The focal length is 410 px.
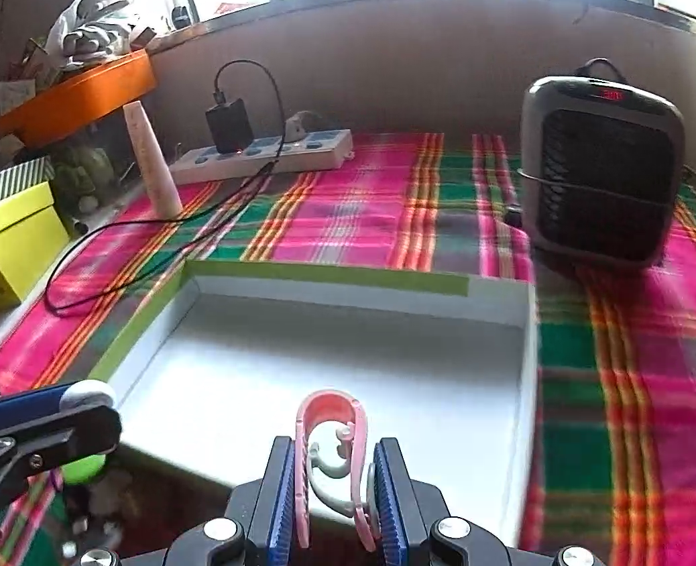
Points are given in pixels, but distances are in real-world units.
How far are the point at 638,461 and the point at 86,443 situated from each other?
0.248 metres

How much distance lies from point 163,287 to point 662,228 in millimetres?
352

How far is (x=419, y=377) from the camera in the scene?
0.719 feet

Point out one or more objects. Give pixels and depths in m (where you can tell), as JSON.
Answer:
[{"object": "pink clip", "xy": [331, 412], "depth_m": 0.120}, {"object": "tray", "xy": [526, 365]}]

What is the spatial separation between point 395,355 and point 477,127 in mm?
429

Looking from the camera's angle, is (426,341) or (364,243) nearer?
(426,341)

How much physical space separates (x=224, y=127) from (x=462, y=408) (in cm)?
45.6

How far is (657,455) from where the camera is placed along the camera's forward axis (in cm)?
15.4

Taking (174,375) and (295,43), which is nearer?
(174,375)

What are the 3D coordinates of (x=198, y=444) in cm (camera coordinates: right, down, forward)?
(-8.3, 8.8, 20.4)

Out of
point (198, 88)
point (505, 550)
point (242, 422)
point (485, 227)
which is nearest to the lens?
point (505, 550)

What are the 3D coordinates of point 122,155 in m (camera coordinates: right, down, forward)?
(-0.355, -0.218, 0.573)

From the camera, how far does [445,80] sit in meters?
0.524

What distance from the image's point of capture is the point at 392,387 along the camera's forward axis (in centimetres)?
21.7

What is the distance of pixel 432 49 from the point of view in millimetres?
503

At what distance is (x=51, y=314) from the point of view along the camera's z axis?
35.0cm

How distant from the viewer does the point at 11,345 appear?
0.323 meters

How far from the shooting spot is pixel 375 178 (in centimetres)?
43.1
